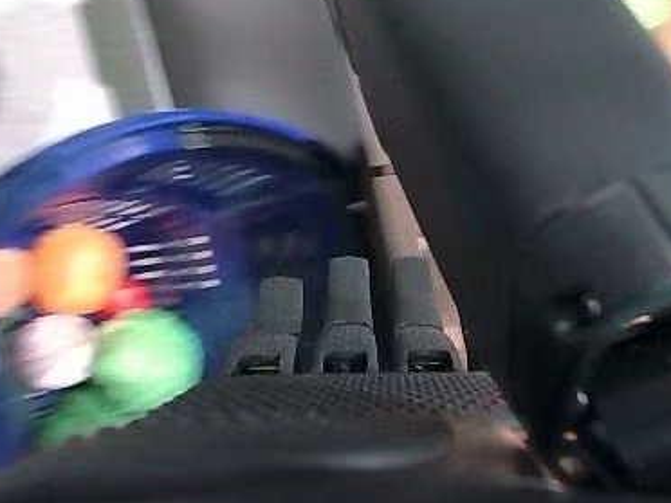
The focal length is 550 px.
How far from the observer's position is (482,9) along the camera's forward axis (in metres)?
0.06

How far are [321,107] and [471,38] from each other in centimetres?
40.4

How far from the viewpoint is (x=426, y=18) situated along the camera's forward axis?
0.222 feet

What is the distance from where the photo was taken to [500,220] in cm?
5.9

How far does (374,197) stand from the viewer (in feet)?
1.38

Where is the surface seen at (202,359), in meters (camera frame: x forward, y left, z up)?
(0.553, 0.125, -0.103)

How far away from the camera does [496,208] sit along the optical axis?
0.06m

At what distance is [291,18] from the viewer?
0.47 m

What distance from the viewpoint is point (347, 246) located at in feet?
1.50

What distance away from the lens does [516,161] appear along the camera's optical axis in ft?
0.19

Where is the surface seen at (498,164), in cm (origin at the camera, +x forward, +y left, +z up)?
(5.9, -1.8, 1.0)

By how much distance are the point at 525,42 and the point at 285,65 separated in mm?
454

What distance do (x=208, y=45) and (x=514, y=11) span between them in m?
0.58
